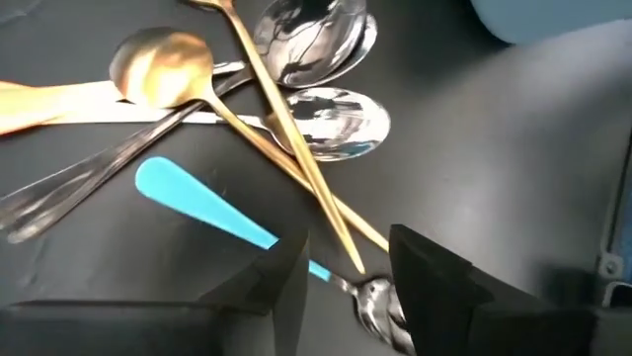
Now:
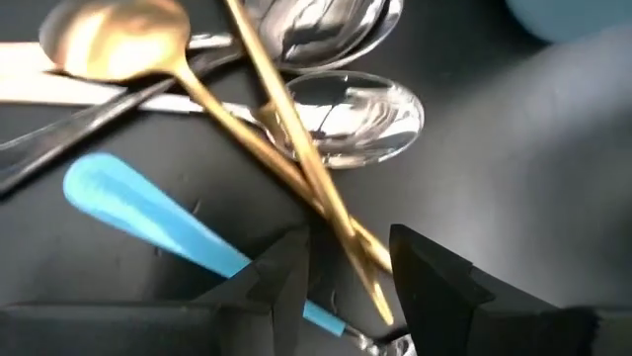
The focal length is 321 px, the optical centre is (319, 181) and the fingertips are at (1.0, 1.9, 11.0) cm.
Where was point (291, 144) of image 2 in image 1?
[290, 144]
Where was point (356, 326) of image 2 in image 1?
[338, 273]
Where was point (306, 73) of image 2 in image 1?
[300, 89]
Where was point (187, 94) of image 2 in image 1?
[213, 111]
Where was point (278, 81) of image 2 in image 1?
[280, 97]
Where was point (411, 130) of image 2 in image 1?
[371, 136]
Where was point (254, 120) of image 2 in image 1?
[262, 125]
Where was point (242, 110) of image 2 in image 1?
[253, 118]
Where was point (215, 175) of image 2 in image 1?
[235, 168]
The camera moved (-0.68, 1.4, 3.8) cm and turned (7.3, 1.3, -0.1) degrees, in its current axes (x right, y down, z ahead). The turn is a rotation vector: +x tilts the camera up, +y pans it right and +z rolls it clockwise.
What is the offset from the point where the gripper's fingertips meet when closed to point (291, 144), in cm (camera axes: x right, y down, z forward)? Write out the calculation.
Match in image 1: (290, 144)
Lens distortion: small
With the camera's turn undone = (290, 144) rotated by (-7.3, -1.3, 0.1) degrees = (283, 185)
Disparity in y = 185 - 144 = 41 px
Pixels from centre = 185 - 181 = 4 px
Depth = (focal length * move down - pixels from centre * move ahead) / disparity = (321 * 1.4 - 4 * 3.8) / 41 = (449.4 - 15.2) / 41 = 434.2 / 41 = 10.6 cm
Right of the camera = (x - centre x) * depth / focal length = (291 - 319) * 10.6 / 321 = -0.9 cm
Down from the camera = (y - centre y) * depth / focal length = (144 - 181) * 10.6 / 321 = -1.2 cm
Offset = (right, down, depth) - fingertips = (-0.9, -1.2, 10.6) - (1.0, 1.9, 11.0) = (-1.9, -3.1, -0.4) cm
Between the fingers? no
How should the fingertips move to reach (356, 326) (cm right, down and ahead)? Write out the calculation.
Match in image 1: (338, 273)
Lens distortion: small
With the camera's turn undone = (338, 273) rotated by (-7.3, -1.3, 0.1) degrees = (331, 319)
Disparity in x = 331 - 356 = -25 px
Pixels from centre = 331 - 319 = 12 px
Depth = (focal length * move right - pixels from centre * move ahead) / disparity = (321 * (-0.68) - 12 * 3.8) / (-25) = (-218.28 - 45.6) / (-25) = -263.88 / (-25) = 10.6 cm
Right of the camera = (x - centre x) * depth / focal length = (356 - 319) * 10.6 / 321 = 1.2 cm
Down from the camera = (y - centre y) * depth / focal length = (326 - 181) * 10.6 / 321 = 4.8 cm
Offset = (right, down, depth) - fingertips = (1.2, 4.8, 10.6) - (1.0, 1.9, 11.0) = (0.2, 2.9, -0.4) cm
Between the fingers? no
